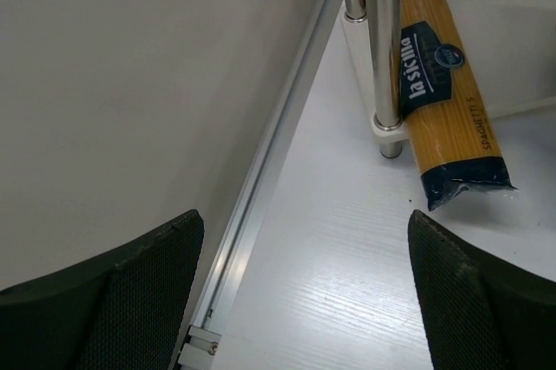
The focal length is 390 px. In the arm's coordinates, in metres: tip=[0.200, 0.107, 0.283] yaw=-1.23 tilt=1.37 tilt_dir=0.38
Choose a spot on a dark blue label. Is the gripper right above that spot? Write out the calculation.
Dark blue label: pixel (425, 81)
Where the gripper would land: (361, 314)
Gap right in the picture ≈ 0.078 m
Gap up in the picture ≈ 0.202 m
Picture right, in the arm's axes = (cos(yaw), sin(yaw)) = (cos(-1.23), sin(-1.23)) = (0.334, -0.942)
Picture up, in the arm's axes = (-sin(yaw), cos(yaw)) = (0.942, 0.334)
Move = gap right * picture right + gap up * picture up = 0.078 * (0.334, -0.942) + 0.202 * (0.942, 0.334) = (0.216, -0.006) m
Target = tip + move = (0.200, 0.107) + (0.216, -0.006) = (0.416, 0.101) m
Distance to move = sqrt(0.216^2 + (-0.006)^2) = 0.216 m
Lined up (within 0.02 m)? 0.216 >= 0.02, so no
